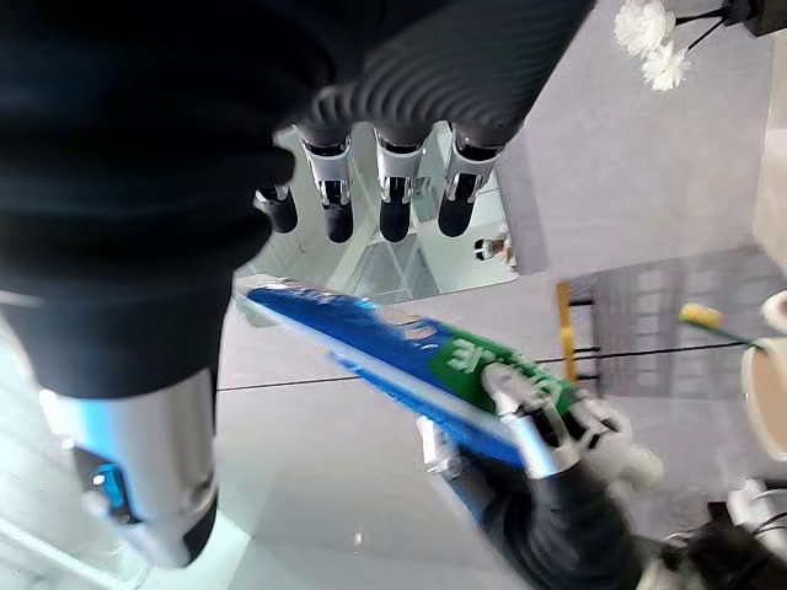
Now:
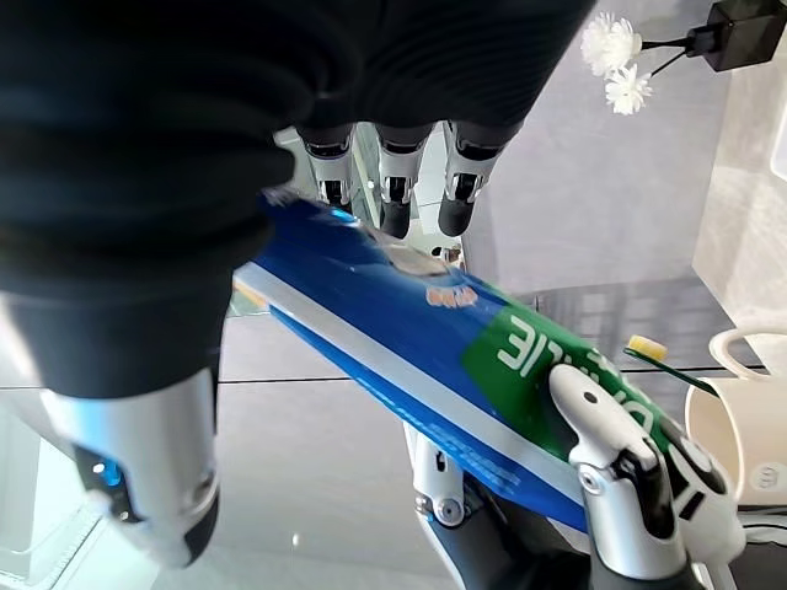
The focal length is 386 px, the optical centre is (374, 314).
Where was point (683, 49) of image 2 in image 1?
[719, 19]
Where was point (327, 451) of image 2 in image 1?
[388, 446]
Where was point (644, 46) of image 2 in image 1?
[678, 22]
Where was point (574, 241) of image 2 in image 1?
[625, 220]
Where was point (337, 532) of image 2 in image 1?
[402, 528]
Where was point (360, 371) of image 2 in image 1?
moved
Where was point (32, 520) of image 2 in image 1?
hidden
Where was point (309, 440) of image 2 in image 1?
[370, 436]
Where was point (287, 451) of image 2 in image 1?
[350, 448]
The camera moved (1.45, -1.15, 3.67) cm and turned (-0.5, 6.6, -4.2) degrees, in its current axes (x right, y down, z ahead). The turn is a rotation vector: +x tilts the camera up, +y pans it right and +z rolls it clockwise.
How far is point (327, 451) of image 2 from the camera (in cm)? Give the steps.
Same point in image 1: (388, 446)
Lens distortion: small
Without the rotation = (388, 446) rotated by (0.5, -6.6, 4.2) degrees = (334, 442)
Parallax in y = 442 - 451 = -9 px, too small to triangulate
Estimated depth ≈ 102.3 cm
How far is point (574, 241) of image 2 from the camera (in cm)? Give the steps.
Same point in image 1: (625, 220)
Lens distortion: small
Without the rotation = (625, 220) rotated by (0.5, -6.6, 4.2) degrees = (572, 239)
Parallax in x = 572 - 574 = -2 px, too small to triangulate
Estimated depth ≈ 57.1 cm
